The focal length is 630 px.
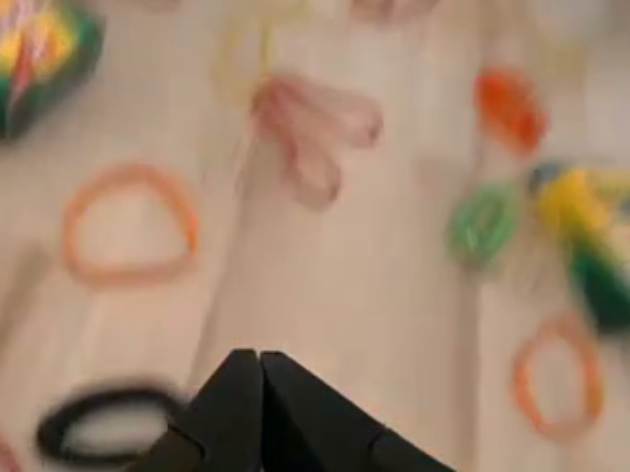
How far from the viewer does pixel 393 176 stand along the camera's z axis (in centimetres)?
36.7

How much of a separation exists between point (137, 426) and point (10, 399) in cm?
4.8

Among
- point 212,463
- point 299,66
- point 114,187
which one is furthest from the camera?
point 299,66

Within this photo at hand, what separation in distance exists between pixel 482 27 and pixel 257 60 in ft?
0.677

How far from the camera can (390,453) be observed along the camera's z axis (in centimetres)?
7.0

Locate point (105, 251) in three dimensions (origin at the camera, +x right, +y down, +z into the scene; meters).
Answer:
(-0.090, 0.006, 0.258)

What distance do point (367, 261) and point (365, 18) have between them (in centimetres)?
19.0

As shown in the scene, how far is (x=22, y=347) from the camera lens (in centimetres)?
22.1

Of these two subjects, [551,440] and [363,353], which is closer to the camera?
[363,353]

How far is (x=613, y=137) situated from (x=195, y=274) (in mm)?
353

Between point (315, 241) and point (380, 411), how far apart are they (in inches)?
3.42

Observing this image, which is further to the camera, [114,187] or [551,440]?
[551,440]

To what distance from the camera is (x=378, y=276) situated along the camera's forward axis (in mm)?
324

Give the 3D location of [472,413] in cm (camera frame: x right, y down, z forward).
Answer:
(7.3, 8.4, 30.7)

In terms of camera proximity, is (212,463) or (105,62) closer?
(212,463)

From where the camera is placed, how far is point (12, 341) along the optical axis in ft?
0.723

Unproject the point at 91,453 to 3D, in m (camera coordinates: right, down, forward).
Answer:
(-0.081, 0.079, 0.212)

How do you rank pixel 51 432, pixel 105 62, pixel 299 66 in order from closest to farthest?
pixel 51 432 < pixel 105 62 < pixel 299 66

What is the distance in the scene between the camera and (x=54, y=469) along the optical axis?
204mm

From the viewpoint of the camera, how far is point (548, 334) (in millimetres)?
358

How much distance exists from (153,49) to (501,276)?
22.7cm

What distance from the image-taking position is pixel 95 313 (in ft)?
0.795

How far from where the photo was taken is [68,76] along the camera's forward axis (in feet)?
0.911
